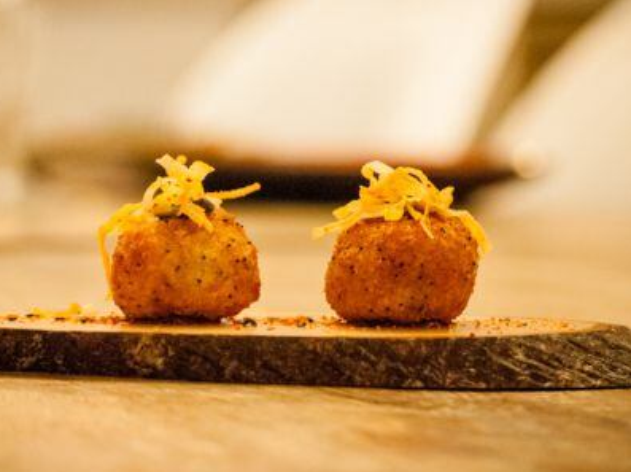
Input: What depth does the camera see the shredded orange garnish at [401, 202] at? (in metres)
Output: 0.690 metres
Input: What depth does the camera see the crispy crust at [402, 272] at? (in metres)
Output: 0.665 metres
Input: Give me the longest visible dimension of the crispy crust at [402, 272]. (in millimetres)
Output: 44 millimetres
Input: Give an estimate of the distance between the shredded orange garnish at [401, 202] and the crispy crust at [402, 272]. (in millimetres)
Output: 32 millimetres
